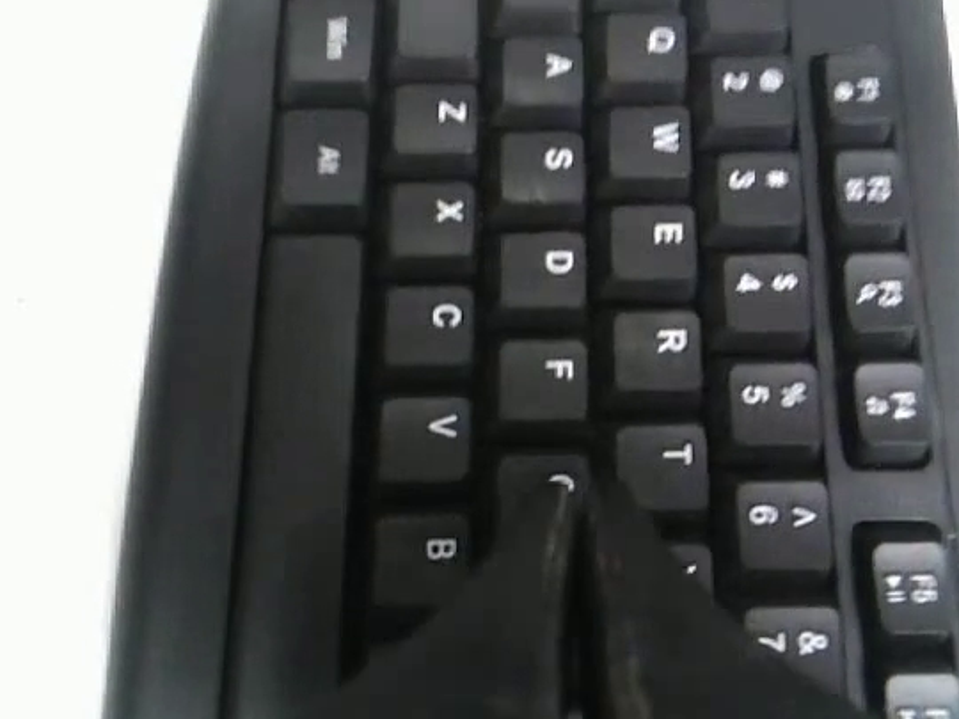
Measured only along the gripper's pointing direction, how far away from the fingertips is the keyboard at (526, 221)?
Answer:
About 5.1 cm.
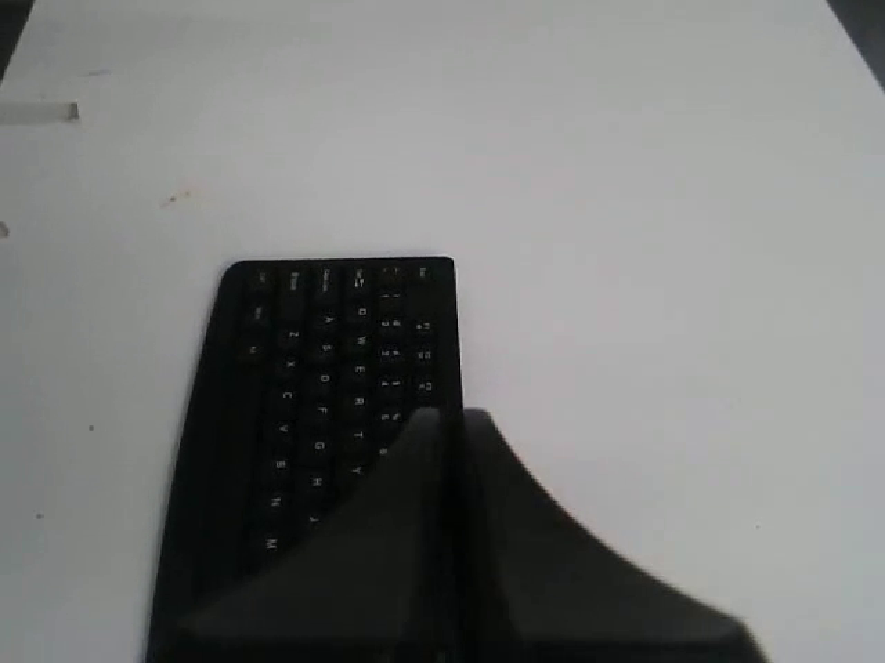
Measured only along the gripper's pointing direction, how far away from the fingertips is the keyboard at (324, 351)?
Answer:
About 24.6 cm.
